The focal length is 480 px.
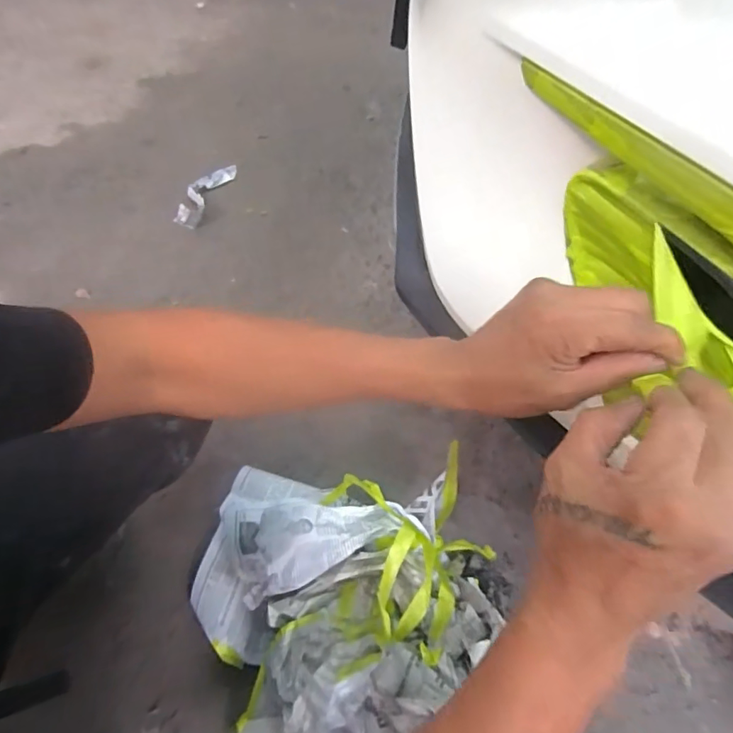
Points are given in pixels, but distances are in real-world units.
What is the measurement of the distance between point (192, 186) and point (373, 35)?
3.462 ft

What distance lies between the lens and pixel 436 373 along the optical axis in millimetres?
325

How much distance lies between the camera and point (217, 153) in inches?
48.27

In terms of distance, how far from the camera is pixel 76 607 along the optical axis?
2.087ft

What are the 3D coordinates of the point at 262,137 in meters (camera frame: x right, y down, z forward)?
(-0.289, -0.636, 1.265)

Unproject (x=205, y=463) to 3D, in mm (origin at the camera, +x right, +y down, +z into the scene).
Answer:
(-253, 151, 749)

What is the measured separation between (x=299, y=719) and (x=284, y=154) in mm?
1182

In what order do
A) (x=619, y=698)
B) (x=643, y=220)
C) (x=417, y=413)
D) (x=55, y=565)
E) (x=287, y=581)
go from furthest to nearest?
(x=417, y=413) > (x=619, y=698) > (x=287, y=581) > (x=55, y=565) > (x=643, y=220)

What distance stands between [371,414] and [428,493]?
190 mm

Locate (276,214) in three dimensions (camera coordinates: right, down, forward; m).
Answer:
(-0.217, -0.366, 1.114)

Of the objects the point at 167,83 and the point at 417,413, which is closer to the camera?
the point at 417,413

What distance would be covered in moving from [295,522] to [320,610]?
0.095m

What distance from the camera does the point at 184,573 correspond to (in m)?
0.674

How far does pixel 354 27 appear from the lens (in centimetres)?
168.5

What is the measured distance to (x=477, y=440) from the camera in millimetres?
828

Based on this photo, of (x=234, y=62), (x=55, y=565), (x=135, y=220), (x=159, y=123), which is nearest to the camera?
(x=55, y=565)

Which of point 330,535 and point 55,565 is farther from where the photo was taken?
point 330,535

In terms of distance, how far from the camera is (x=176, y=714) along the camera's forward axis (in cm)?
59.7

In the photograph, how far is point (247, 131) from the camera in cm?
128.5

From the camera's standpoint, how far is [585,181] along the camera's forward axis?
0.338 meters

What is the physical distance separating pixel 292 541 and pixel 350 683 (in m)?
0.148

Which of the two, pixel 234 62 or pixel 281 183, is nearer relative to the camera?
pixel 281 183

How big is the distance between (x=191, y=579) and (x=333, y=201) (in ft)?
2.801
